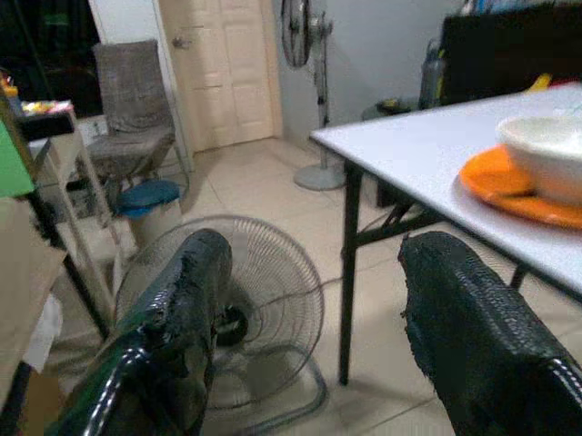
Operator: How far from the camera would you say pixel (x=255, y=330) is (metres)?
Robot: 0.883 meters.
Operator: I need the depth offset of pixel (x=466, y=166) relative to pixel (x=169, y=311), please. (Unit: metres)
Robot: 0.391 meters.
Operator: What's the distance to pixel (x=253, y=312) from the camera position (metres)?
Robot: 0.875 meters.
Operator: Find the distance between pixel (x=538, y=134) and the camera. (Unit: metres)
Robot: 0.417 meters.
Operator: I wonder if pixel (x=569, y=132) is further away from the camera than pixel (x=191, y=265).
Robot: Yes.
Operator: Calculate the distance from pixel (x=255, y=330) to pixel (x=191, y=265). (Unit: metres)
Robot: 0.849 meters.
Operator: what is distance between pixel (x=569, y=132) and pixel (x=538, y=134)
(Unit: metres)
Robot: 0.030 meters.
